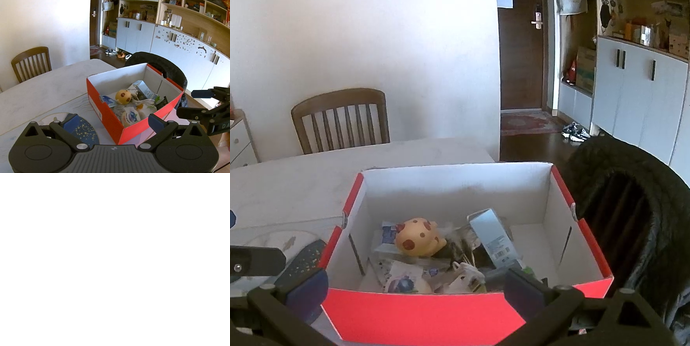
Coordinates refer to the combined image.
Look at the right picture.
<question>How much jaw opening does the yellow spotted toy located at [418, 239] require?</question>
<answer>53 millimeters</answer>
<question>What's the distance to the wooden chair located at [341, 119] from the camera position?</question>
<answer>1342 millimeters</answer>
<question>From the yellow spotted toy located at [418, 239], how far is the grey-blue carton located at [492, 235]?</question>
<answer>89 millimeters</answer>
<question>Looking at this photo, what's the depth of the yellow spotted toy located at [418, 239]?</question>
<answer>321 millimeters</answer>
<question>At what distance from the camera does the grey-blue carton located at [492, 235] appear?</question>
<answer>335 millimeters</answer>
